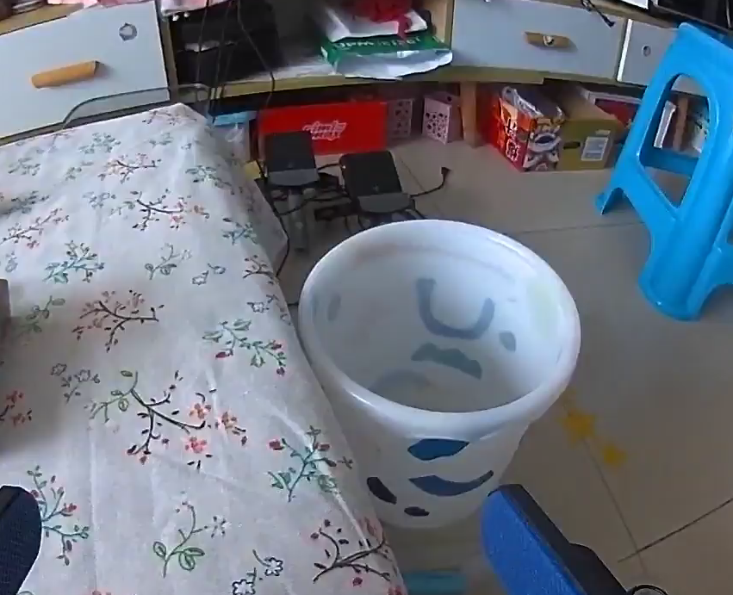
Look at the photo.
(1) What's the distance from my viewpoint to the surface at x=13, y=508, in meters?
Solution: 0.080 m
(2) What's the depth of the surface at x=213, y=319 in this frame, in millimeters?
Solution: 304 mm
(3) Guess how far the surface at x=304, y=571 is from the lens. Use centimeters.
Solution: 19.6 cm
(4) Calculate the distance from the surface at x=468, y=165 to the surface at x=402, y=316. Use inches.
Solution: 30.9 in
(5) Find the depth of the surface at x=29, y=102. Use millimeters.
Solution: 774 mm
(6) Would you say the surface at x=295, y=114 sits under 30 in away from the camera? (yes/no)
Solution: No
